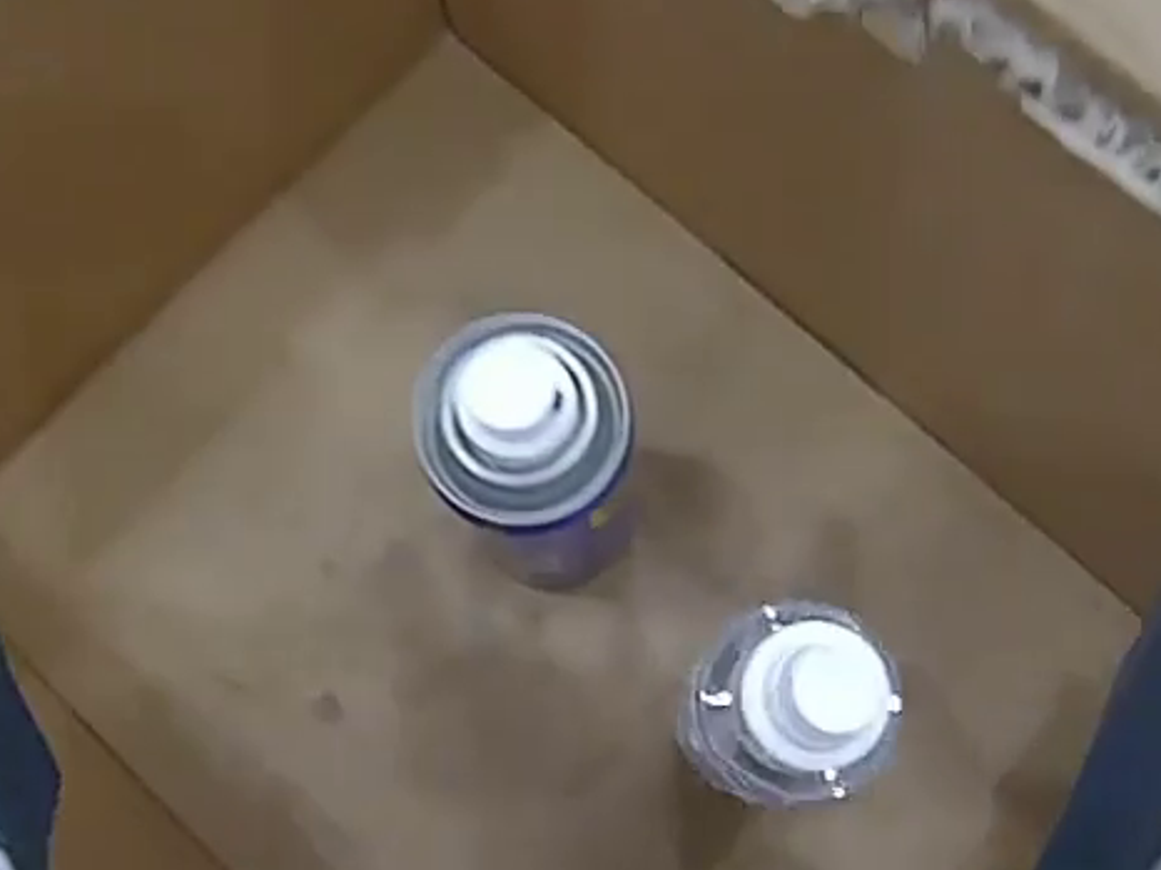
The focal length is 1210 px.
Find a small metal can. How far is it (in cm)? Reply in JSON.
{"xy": [524, 400], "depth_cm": 21.9}
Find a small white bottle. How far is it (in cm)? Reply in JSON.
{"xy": [791, 701], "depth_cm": 19.9}
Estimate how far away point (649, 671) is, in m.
0.323
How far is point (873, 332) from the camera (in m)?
0.310
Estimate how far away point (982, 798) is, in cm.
31.0
